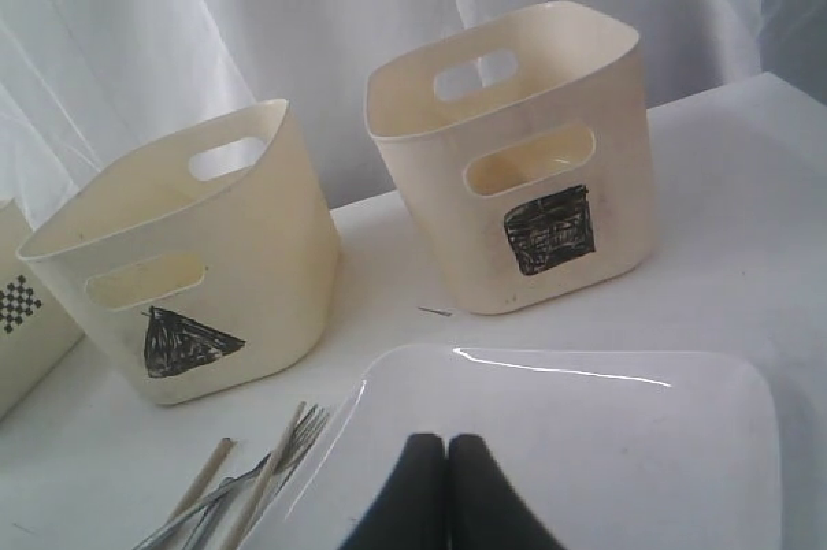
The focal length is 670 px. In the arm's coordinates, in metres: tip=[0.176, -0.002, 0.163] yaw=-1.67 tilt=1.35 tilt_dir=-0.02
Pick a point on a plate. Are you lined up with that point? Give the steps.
Plate: at (616, 452)
Where the gripper would land if lowered straight down: below the image
Error right in the image: about 0.036 m
Error up in the image: about 0.152 m
Image right, in the arm's axes = (cos(yaw), sin(yaw)) = (cos(-1.67), sin(-1.67)) = (-0.099, -0.995)
Image up, in the arm's axes = (-sin(yaw), cos(yaw)) = (0.995, -0.099)
Move = error right * image right + error up * image up = 0.036 * (-0.099, -0.995) + 0.152 * (0.995, -0.099) = (0.148, -0.051) m
New position = tip + move = (0.176, -0.002) + (0.148, -0.051) = (0.324, -0.053) m
Distance to move = sqrt(0.148^2 + (-0.051)^2) = 0.157 m
Lined up (within 0.02 m)? 0.157 >= 0.02, so no
